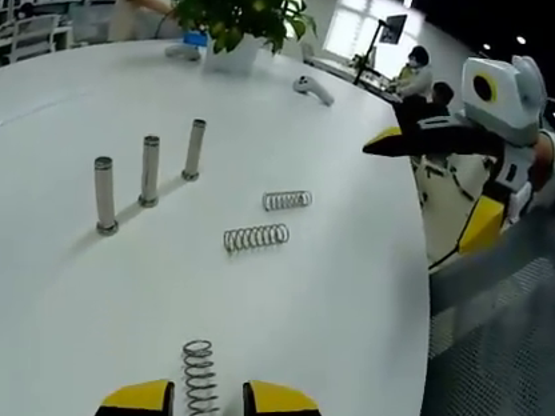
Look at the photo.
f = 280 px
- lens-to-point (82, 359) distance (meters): 0.104
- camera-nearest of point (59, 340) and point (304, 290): point (59, 340)
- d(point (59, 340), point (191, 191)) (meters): 0.168
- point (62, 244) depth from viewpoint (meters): 0.152
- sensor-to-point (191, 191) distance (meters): 0.244
